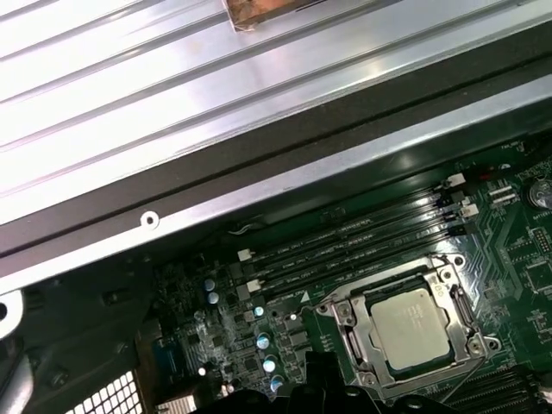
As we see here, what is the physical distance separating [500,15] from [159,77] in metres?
0.280

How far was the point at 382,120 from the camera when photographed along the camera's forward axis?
8.8 cm

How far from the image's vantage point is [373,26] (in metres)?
0.275

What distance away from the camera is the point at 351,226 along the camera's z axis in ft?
0.759

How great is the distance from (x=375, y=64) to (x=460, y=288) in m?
0.181

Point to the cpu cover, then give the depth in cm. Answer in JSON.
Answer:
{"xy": [392, 290], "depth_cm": 22.2}

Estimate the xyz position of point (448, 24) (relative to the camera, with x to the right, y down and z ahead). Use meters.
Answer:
(0.138, -0.149, 0.273)

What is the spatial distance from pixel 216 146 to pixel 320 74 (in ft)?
0.700

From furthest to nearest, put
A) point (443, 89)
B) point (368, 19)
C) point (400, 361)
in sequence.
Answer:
point (368, 19)
point (400, 361)
point (443, 89)

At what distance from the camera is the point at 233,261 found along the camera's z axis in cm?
23.7

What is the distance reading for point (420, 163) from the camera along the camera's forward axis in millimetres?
210

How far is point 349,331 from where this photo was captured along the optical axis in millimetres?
221

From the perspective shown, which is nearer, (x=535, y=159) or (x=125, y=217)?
(x=125, y=217)

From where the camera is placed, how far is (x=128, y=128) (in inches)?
11.19

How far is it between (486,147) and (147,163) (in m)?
0.253

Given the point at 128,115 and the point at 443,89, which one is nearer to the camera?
the point at 443,89

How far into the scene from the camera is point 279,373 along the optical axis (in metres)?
0.225

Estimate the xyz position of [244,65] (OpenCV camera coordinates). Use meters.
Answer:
(-0.026, -0.118, 0.280)
